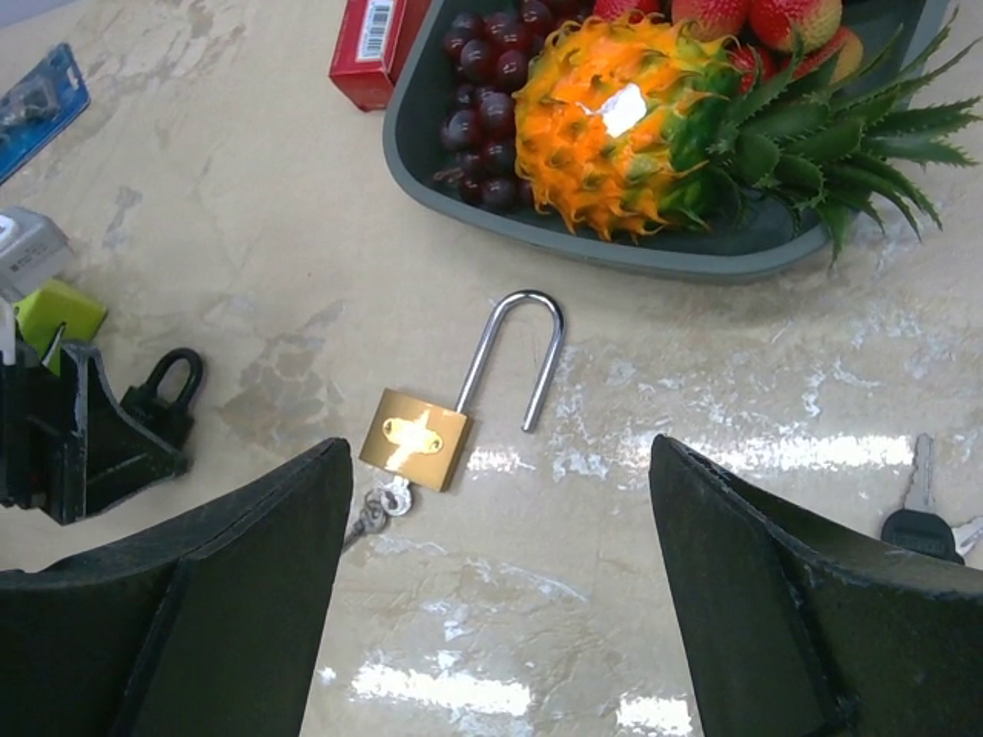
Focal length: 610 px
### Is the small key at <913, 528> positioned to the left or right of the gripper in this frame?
Right, that's it.

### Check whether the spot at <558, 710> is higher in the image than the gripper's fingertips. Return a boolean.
False.

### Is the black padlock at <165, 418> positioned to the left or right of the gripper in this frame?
Left, that's it.

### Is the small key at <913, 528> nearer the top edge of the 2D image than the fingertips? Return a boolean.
False.

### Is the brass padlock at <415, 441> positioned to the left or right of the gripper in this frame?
Left, that's it.

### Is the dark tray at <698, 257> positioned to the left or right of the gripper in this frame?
Right, that's it.

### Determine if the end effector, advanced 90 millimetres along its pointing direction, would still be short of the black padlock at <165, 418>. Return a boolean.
True

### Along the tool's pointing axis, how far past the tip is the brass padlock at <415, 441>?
Something like 10.9 centimetres.

